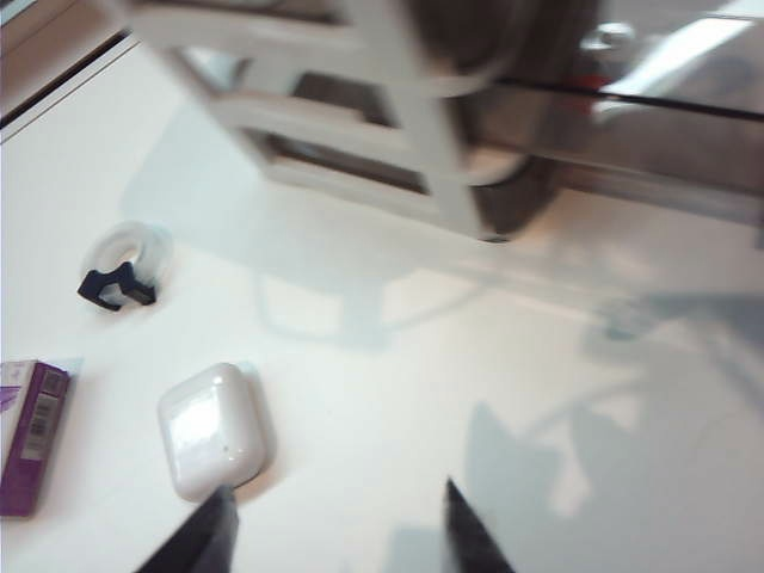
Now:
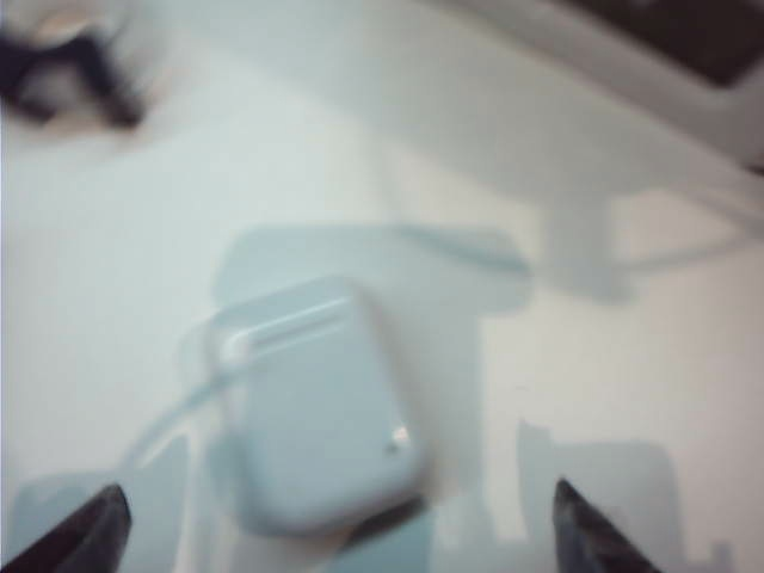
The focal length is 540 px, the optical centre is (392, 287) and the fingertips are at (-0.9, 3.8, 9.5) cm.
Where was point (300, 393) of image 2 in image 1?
[195, 427]
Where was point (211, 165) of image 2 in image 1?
[182, 313]
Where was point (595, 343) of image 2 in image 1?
[366, 376]
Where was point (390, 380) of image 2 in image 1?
[236, 414]
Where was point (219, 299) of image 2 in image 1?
[169, 384]
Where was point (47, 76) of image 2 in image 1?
[111, 286]
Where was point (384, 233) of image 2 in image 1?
[261, 332]
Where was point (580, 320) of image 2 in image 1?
[360, 363]
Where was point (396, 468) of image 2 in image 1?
[228, 458]
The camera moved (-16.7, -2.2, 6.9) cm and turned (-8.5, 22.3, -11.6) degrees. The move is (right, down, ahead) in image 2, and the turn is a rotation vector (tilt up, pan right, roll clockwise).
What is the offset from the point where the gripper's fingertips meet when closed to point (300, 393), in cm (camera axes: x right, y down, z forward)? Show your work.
Match in image 1: (195, 427)
Lens distortion: small
Without the rotation = (195, 427) rotated by (8.5, -22.3, 11.6) degrees = (-114, 293)
Shift in x = -114 - 300 = -414 px
Pixels from centre = -114 - 392 = -506 px
Depth = (focal length * move right - pixels from centre * move ahead) / shift = (540 * (-16.7) - (-506) * 6.9) / (-414) = (-9018 - (-3491.4)) / (-414) = -5526.6 / (-414) = 13.3 cm
Right of the camera = (x - centre x) * depth / focal length = (300 - 392) * 13.3 / 540 = -2.3 cm
Down from the camera = (y - centre y) * depth / focal length = (393 - 287) * 13.3 / 540 = 2.6 cm
Offset = (right, down, depth) - fingertips = (-2.3, 2.6, 13.3) - (-0.9, 3.8, 9.5) = (-1.4, -1.2, 3.8) cm
Between the fingers? no
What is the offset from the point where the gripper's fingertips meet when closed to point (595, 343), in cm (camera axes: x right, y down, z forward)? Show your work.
Match in image 1: (366, 376)
Lens distortion: small
Without the rotation = (366, 376) rotated by (8.5, -22.3, 11.6) degrees = (131, 269)
Shift in x = 131 - 595 = -464 px
Pixels from centre = 131 - 392 = -261 px
Depth = (focal length * move right - pixels from centre * move ahead) / shift = (540 * (-16.7) - (-261) * 6.9) / (-464) = (-9018 - (-1800.9)) / (-464) = -7217.1 / (-464) = 15.6 cm
Right of the camera = (x - centre x) * depth / focal length = (595 - 392) * 15.6 / 540 = 5.9 cm
Down from the camera = (y - centre y) * depth / focal length = (343 - 287) * 15.6 / 540 = 1.6 cm
Offset = (right, down, depth) - fingertips = (5.9, 1.6, 15.6) - (-0.9, 3.8, 9.5) = (6.8, -2.2, 6.1) cm
Between the fingers? no
